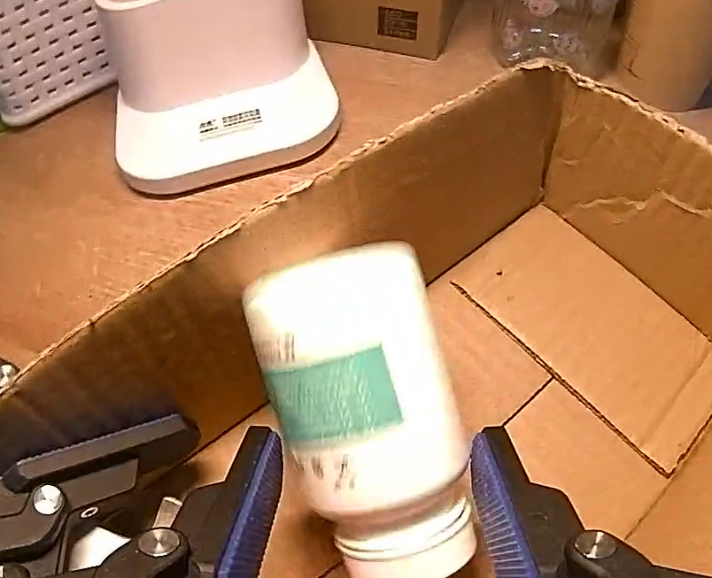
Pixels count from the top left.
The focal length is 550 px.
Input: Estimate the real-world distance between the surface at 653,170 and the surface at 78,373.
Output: about 17.8 cm
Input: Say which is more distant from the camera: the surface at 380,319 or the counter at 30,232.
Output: the counter at 30,232
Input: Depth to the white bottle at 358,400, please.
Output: about 10.8 cm
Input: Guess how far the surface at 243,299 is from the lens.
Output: about 12.7 cm
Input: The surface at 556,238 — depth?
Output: about 19.9 cm
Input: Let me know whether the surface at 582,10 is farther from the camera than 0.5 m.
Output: no
